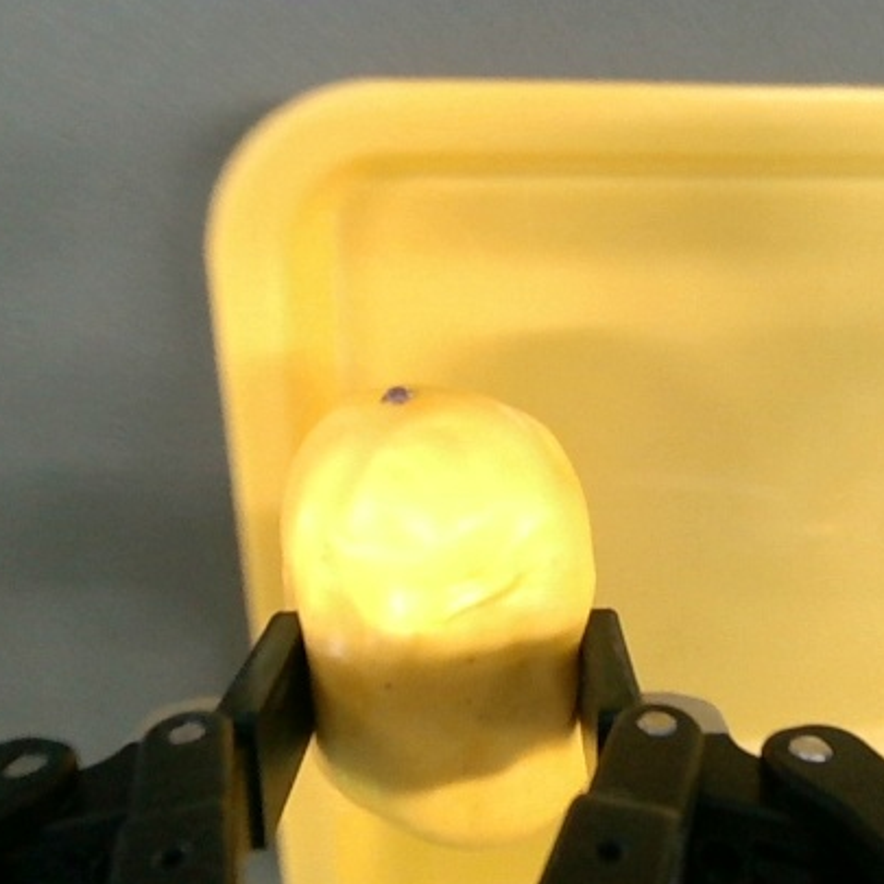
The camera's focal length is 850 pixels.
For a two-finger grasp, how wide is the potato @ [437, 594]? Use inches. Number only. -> 1.9
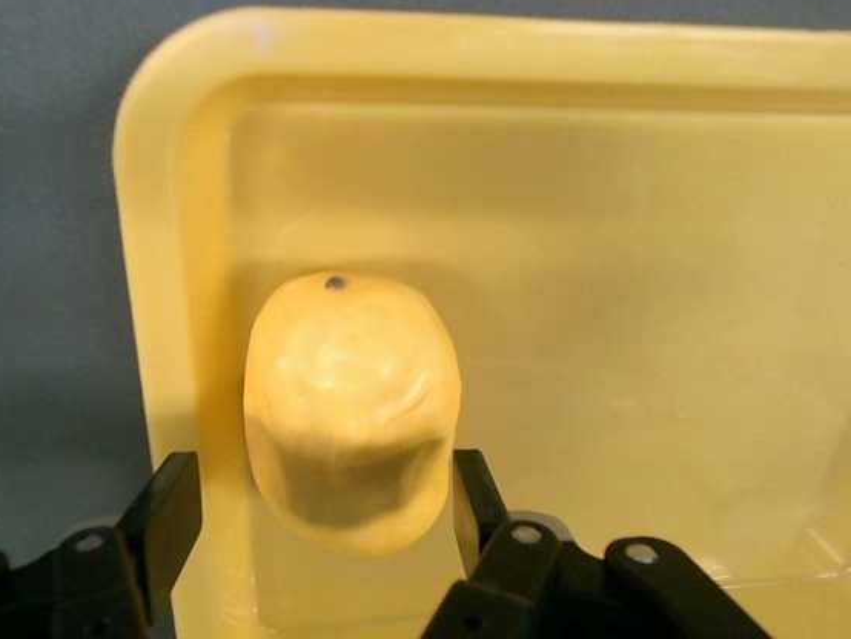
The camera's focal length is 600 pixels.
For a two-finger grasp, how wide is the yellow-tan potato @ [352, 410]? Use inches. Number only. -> 2.3
